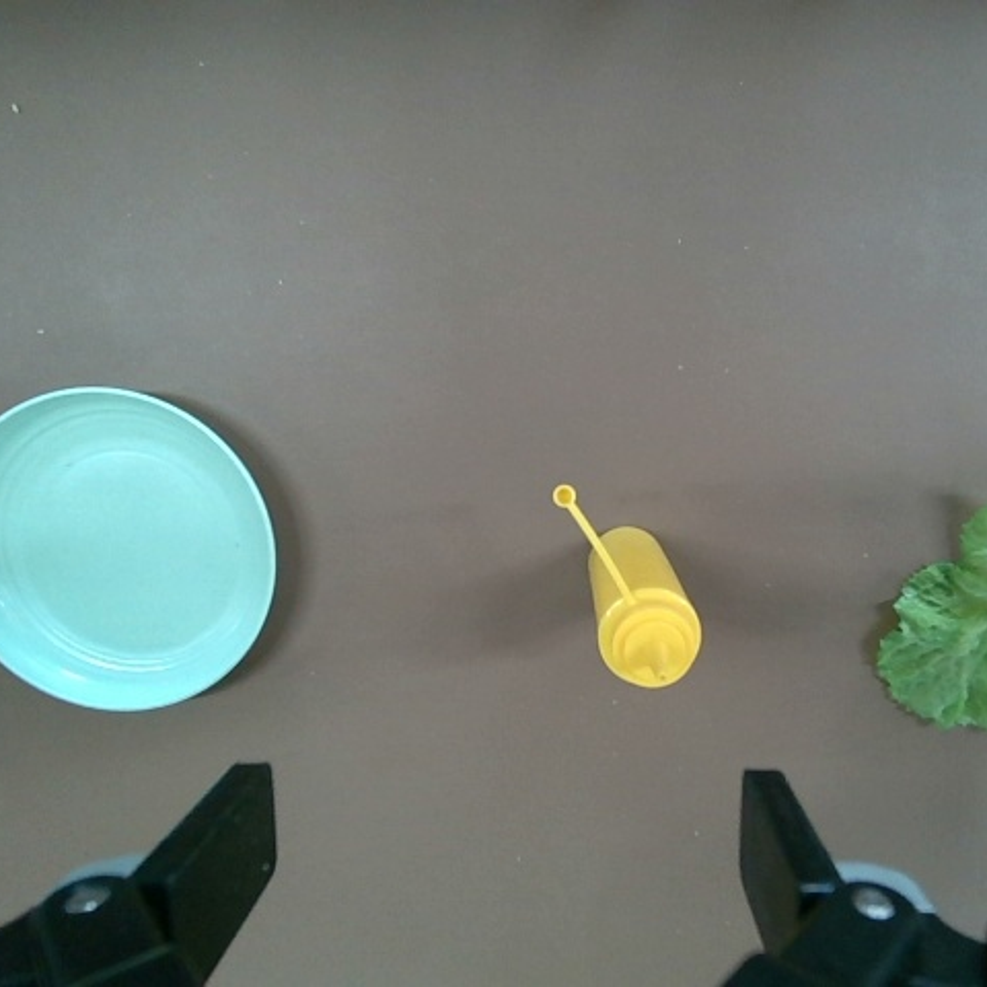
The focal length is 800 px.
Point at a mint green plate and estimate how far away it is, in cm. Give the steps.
Position in the image: (107, 543)
Edges: (107, 389), (107, 708)
Span in pixels = 708 - 389 = 319 px
True span: about 19.8 cm
Distance from the camera = focal length * true span / span in pixels = 800 * 19.8 / 319 = 49.7 cm
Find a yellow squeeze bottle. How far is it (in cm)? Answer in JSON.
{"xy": [648, 617], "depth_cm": 35.4}
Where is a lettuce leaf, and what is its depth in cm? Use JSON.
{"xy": [977, 632], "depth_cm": 49.0}
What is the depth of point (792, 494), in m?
0.497
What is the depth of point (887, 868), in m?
0.542
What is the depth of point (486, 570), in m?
0.503
